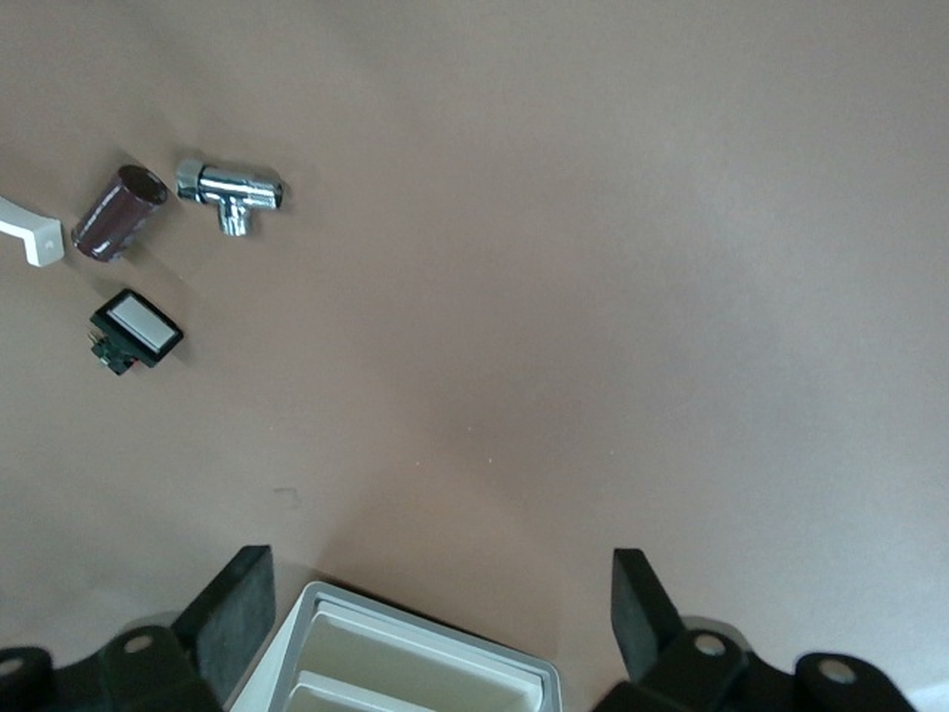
How much more must the gripper move forward for its fingers to be level with the chrome fitting at <230, 190>? Reply in plain English. 18.8 centimetres along the approach axis.
How far is the brown cylinder at <119, 212> from me, looking through this camera? Reply in plain English. It's about 34.5 centimetres away.
How far to the side of the end effector does the brown cylinder at <119, 212> lie? Reply in plain English. Just about 20.8 centimetres to the left.
To aim at the chrome fitting at <230, 190>, where should the TCP go, across and up or down? Reply in plain English. Correction is 13.8 centimetres to the left and 14.8 centimetres up.
